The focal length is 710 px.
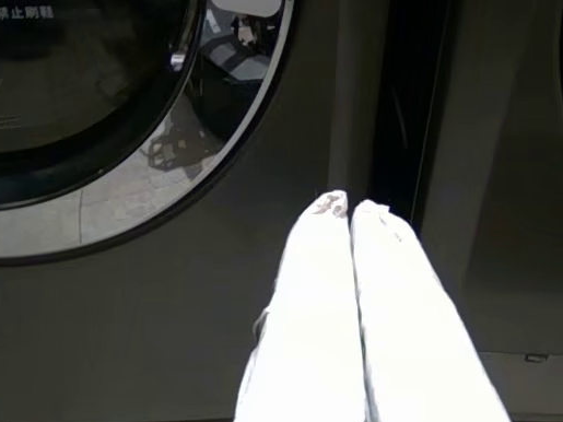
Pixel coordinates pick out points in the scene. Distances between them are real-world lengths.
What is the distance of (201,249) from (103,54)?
20.1 centimetres

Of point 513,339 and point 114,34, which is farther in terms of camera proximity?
point 513,339

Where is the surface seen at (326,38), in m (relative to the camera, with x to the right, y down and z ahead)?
(0.033, -0.126, 0.540)

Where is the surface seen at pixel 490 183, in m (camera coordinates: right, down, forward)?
(0.178, -0.023, 0.614)

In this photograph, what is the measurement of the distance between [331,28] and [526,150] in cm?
19.2

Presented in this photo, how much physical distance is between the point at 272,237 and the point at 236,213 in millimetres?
44

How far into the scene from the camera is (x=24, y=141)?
0.60 metres

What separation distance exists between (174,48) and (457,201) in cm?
27.9

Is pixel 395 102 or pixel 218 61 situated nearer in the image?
pixel 218 61

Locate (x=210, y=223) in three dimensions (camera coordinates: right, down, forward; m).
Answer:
(-0.064, 0.012, 0.642)

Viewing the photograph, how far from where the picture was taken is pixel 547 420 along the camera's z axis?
835 mm

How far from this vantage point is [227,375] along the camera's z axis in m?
0.79

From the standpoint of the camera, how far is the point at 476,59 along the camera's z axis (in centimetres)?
55.8

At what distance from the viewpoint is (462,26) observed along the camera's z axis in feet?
1.81

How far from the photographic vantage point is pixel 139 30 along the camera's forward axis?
1.755 feet

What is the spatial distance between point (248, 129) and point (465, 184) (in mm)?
195

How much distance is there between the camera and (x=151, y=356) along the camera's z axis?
29.85 inches

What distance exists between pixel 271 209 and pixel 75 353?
0.28 metres

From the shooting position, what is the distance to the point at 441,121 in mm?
608

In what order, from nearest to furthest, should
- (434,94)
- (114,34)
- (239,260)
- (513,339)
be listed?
(114,34) < (434,94) < (239,260) < (513,339)

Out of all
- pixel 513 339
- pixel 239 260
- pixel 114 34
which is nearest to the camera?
pixel 114 34

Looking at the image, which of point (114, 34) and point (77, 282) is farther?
point (77, 282)

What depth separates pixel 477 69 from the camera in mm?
562
